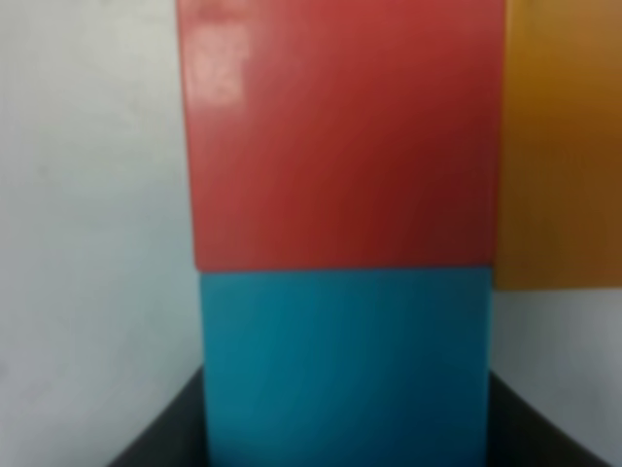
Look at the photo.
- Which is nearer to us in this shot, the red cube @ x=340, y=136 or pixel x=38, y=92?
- the red cube @ x=340, y=136
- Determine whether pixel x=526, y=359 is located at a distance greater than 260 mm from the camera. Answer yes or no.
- no
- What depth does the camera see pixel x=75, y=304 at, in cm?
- 10.8 cm
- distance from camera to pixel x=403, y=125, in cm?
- 7.8 cm
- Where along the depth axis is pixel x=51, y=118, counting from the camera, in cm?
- 10.1 cm
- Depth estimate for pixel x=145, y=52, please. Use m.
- 0.100 m
